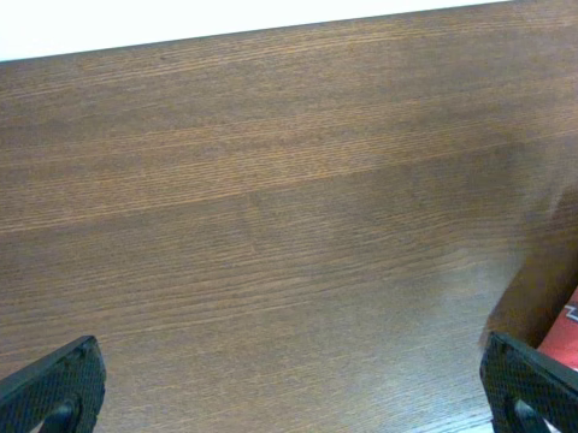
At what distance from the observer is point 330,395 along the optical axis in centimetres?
33.9

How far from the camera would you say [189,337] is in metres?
0.333

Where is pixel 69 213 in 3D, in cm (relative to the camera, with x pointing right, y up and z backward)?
(-18.6, 0.3, -33.4)

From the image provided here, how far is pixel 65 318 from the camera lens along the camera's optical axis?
0.324 m

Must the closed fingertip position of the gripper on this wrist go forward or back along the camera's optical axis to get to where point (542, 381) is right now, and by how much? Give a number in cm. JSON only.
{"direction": "back", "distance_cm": 2.4}

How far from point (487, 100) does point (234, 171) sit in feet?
0.859

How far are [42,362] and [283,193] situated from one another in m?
0.285

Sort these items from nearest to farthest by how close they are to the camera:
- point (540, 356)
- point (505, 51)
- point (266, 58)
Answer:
point (540, 356) < point (266, 58) < point (505, 51)

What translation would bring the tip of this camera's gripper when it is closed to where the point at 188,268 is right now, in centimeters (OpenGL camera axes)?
(-8.7, -1.1, -24.4)

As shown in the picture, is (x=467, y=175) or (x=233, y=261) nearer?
(x=233, y=261)

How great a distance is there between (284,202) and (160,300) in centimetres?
13.6

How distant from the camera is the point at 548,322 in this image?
14.47 inches

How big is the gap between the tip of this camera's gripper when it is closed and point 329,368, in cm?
26.8

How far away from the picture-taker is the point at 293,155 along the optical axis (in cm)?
36.0

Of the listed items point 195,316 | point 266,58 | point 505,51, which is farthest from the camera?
point 505,51

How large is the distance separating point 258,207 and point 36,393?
28.3 cm

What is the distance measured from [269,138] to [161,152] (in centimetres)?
9.6

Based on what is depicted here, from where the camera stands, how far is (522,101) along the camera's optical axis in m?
0.391

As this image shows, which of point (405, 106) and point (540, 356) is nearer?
point (540, 356)

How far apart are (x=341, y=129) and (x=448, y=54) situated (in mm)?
139

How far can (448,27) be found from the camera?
0.391 m

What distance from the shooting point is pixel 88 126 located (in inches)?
13.52

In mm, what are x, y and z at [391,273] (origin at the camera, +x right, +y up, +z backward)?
(95, -52, -357)

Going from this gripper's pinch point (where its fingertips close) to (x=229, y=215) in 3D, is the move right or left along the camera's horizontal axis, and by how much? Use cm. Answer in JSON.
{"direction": "left", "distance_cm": 5.4}

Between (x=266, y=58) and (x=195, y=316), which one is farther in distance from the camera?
(x=266, y=58)

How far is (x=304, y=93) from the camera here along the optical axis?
1.205 ft

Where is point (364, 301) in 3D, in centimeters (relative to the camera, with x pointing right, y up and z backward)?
(6.8, -7.7, -35.2)
